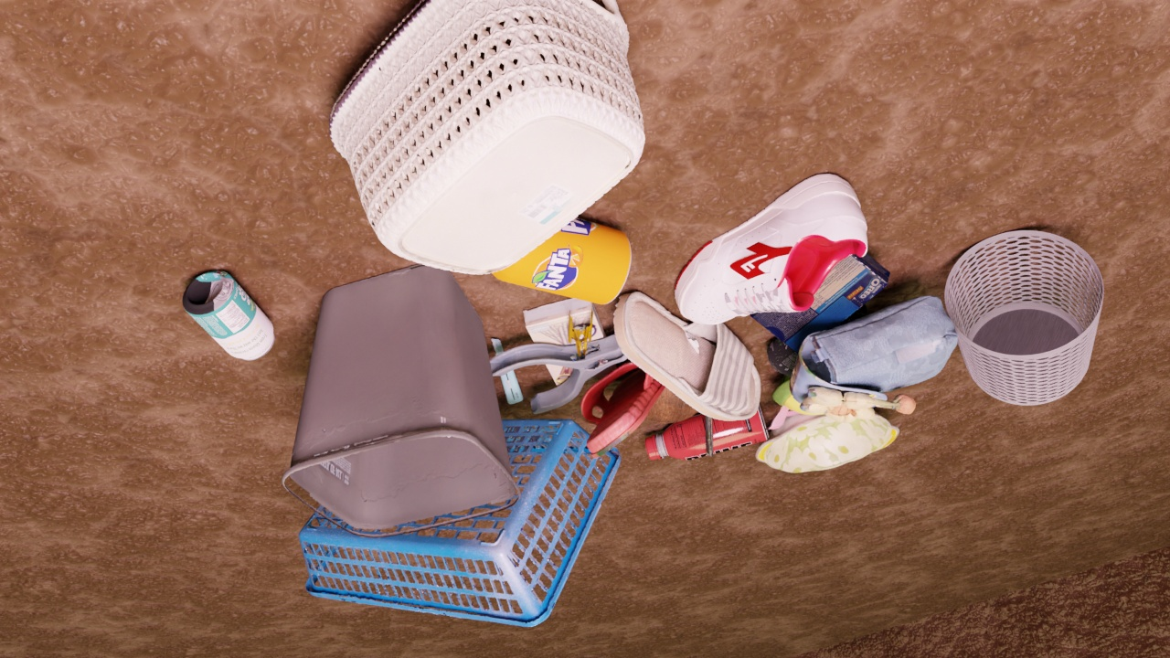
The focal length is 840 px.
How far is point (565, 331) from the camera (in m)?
1.008
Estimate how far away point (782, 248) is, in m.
0.850
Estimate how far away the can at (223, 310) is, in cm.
87.0
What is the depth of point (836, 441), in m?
1.243
